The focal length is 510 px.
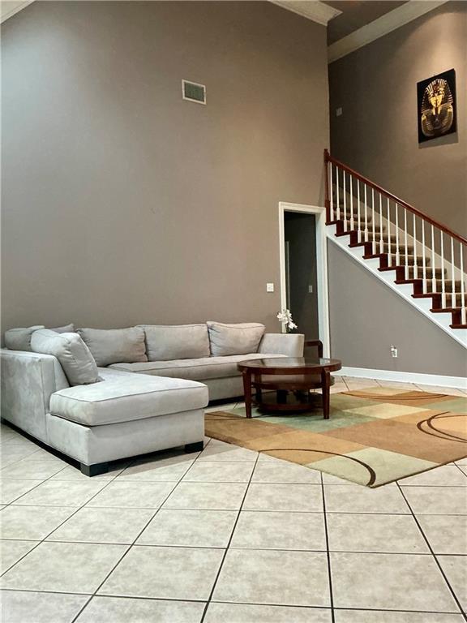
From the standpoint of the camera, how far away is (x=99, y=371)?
436cm

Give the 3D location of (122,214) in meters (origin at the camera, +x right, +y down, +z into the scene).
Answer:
(-1.21, -1.05, 5.57)

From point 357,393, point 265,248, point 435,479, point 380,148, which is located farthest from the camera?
point 380,148

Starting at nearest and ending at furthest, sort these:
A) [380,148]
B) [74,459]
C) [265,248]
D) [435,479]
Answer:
[435,479] → [74,459] → [265,248] → [380,148]

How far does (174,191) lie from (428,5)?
15.3ft

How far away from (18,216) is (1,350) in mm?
1293

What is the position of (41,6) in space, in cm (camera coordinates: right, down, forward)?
(-190, -302, 508)

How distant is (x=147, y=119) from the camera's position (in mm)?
5820

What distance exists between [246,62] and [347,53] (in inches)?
109

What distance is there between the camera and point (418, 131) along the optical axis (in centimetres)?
751

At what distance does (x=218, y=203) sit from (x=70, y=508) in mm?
4566

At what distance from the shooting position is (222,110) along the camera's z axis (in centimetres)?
650

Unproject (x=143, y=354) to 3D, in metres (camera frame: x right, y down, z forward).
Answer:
(-0.91, 0.43, 5.21)

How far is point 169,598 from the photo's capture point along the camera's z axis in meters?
1.68

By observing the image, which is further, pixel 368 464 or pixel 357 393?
pixel 357 393

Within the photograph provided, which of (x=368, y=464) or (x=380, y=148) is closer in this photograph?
(x=368, y=464)

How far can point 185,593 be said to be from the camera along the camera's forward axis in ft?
5.61

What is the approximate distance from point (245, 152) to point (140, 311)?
2605 millimetres

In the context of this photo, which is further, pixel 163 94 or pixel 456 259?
pixel 456 259

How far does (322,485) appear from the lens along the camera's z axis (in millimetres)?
2729

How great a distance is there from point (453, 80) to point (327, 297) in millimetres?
3397

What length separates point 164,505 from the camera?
251 cm

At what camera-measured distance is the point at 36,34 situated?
5.04 meters
